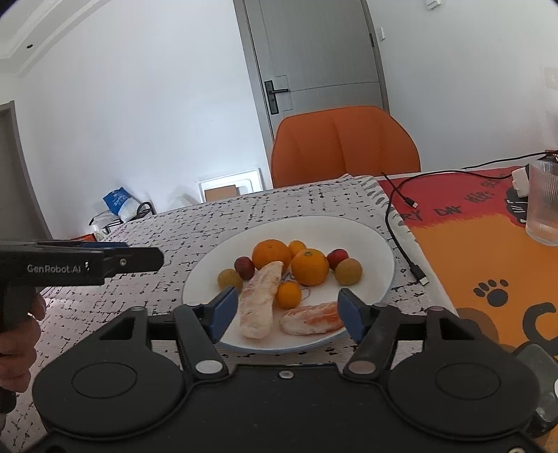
Estimate depth: the spot at 187,182.
1.83 m.
What's the camera depth reading for the spot at 421,279?
0.23 m.
depth of the spot at 121,83
1.46 m.
I'd like the distance from the camera to the spot at 251,67.
1.45 m.
Is the spot at 337,423 at less than 0.02 m from the camera?
No.
The spot at 281,185 or the spot at 391,76: which one is farther away from the camera?
The spot at 391,76.
